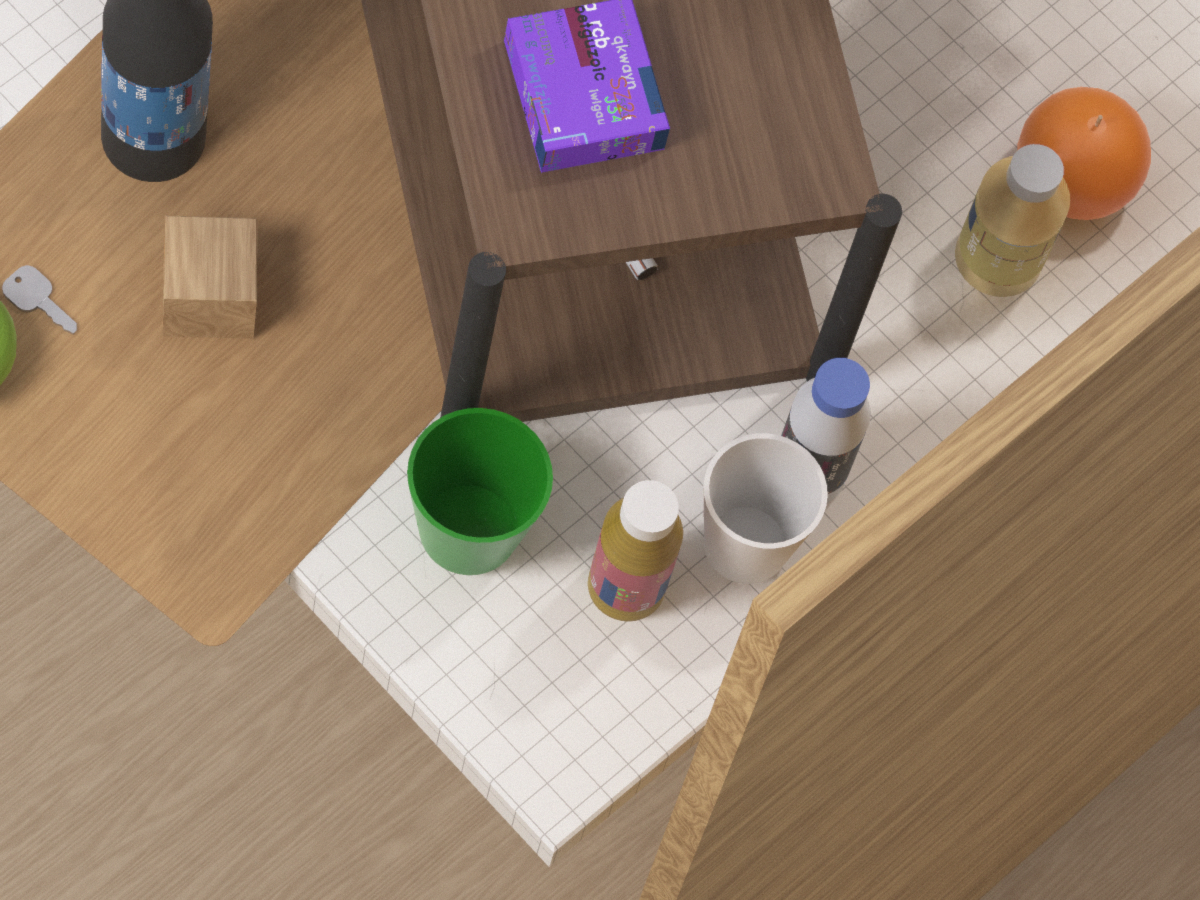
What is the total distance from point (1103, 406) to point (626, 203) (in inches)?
14.17

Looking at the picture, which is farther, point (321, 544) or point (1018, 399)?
point (321, 544)

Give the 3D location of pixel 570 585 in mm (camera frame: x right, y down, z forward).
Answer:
(-16, 75, 2509)

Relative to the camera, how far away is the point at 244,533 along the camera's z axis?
2.500 metres

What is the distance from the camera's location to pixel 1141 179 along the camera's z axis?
259.7 cm

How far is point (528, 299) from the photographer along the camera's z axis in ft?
8.386

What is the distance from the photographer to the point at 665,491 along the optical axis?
2.413m

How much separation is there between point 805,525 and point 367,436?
25.3 cm

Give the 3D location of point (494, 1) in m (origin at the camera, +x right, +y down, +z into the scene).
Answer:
(-0.056, -0.239, 2.406)

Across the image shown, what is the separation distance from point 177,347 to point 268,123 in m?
0.152

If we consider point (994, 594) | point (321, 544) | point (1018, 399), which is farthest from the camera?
point (321, 544)

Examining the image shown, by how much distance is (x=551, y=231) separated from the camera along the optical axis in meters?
2.355

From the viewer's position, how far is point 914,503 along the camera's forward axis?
198.2cm

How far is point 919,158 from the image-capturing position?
263.9cm

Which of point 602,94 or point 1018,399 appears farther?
point 602,94

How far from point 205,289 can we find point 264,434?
8.9 cm

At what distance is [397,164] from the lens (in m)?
2.598
